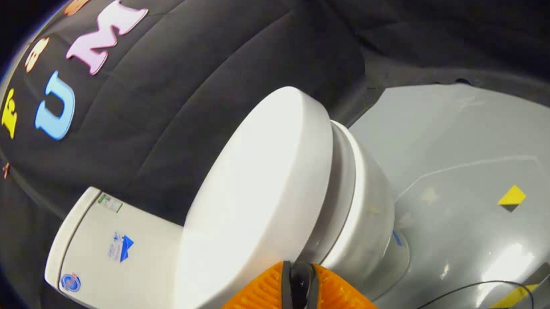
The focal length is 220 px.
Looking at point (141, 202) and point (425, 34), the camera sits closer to point (425, 34).
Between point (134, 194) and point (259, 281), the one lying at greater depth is point (134, 194).
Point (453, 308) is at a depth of 6.4 in.
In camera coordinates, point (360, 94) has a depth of 35.0 in.
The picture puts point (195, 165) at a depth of 32.6 in.
